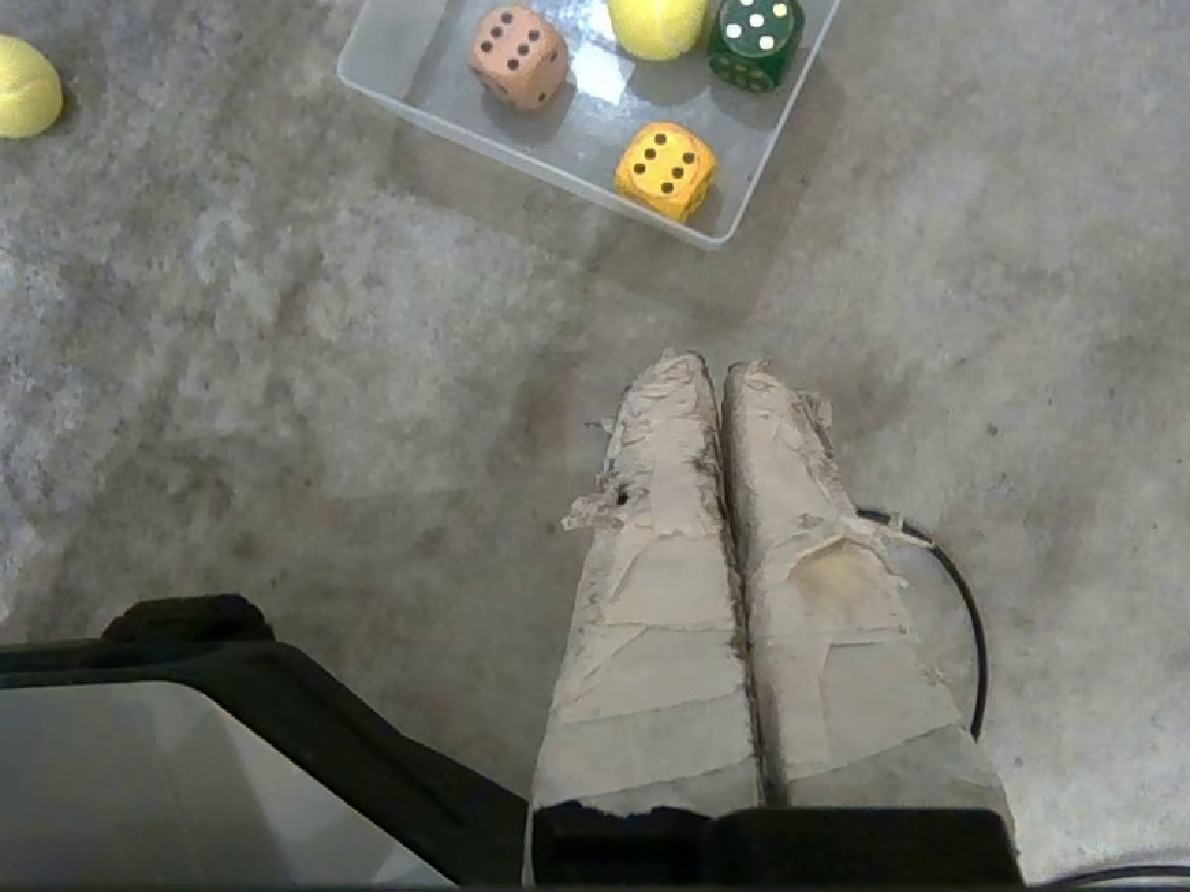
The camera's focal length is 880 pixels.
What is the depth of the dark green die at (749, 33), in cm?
54.2
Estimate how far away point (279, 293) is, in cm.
61.9
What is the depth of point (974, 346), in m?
0.583
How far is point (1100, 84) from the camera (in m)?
0.579
